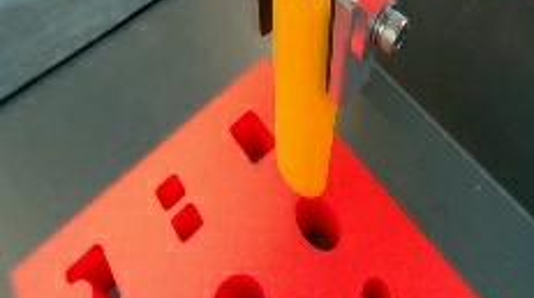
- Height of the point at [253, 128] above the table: 3.5 cm
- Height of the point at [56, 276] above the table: 5.0 cm
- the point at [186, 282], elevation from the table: 5.0 cm
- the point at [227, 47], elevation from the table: 0.0 cm
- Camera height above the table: 28.5 cm
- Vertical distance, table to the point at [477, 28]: 7.8 cm
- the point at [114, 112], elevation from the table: 0.0 cm
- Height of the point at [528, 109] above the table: 5.7 cm
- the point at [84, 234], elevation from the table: 5.0 cm
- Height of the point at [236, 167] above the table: 4.9 cm
